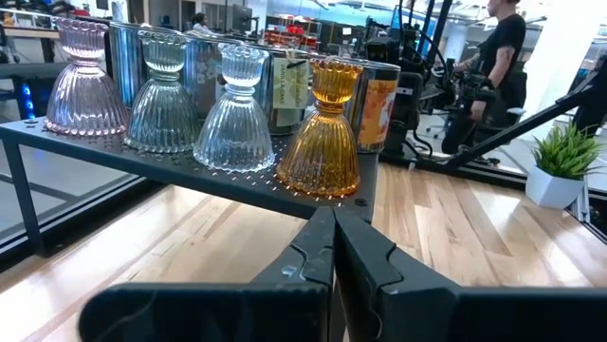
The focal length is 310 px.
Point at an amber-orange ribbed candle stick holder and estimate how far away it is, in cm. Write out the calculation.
Position in the image: (317, 169)
Opposite edges: (318, 194), (320, 60)
Span in the image = √((320 - 318)² + (194 - 60)²) = 134 px
Real span ≈ 9.7 cm
Distance from the camera = focal length · real span / span in the image = 310 · 9.7 / 134 = 22.4 cm
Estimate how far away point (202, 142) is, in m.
0.243
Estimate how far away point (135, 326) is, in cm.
3.6
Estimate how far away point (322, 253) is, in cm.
7.2
